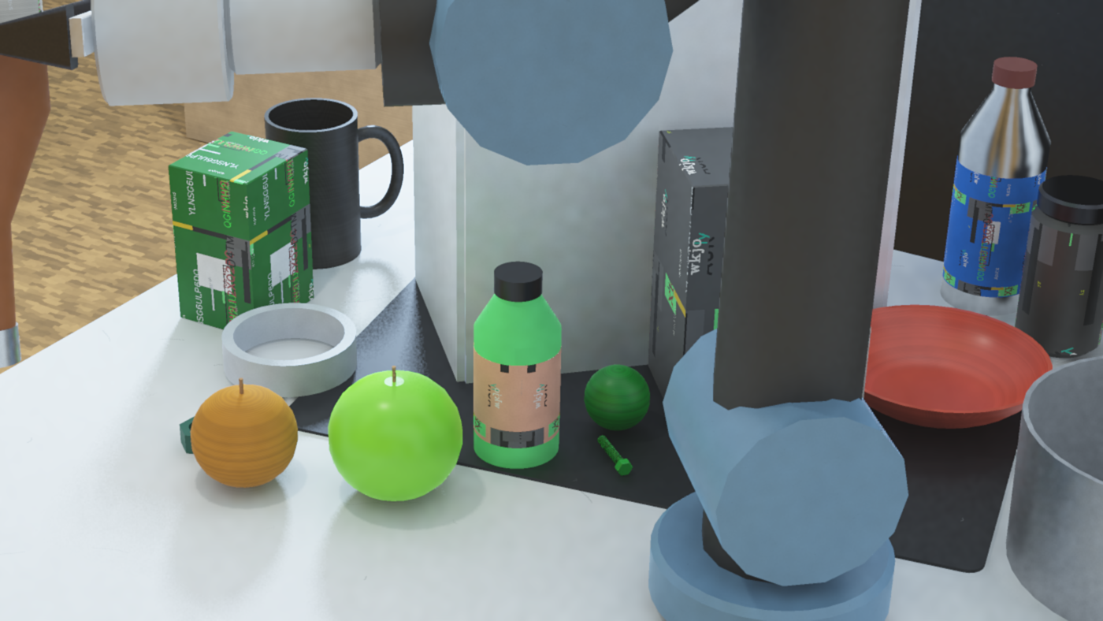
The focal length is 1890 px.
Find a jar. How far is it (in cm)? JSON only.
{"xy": [1064, 268], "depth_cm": 130.1}
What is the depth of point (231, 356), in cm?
126.9
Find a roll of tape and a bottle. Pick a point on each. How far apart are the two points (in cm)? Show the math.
Roll of tape: pixel (291, 326), depth ≈ 133.3 cm
Bottle: pixel (517, 371), depth ≈ 115.8 cm
Gap across the image ≈ 16.5 cm
Depth gap = 133.3 - 115.8 = 17.5 cm
Distance = √(gap across the image² + depth gap²) = √(16.5² + 17.5²) = 24.1 cm
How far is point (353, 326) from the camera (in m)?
1.303
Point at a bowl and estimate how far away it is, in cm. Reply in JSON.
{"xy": [948, 366], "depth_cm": 130.9}
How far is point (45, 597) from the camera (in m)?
1.064
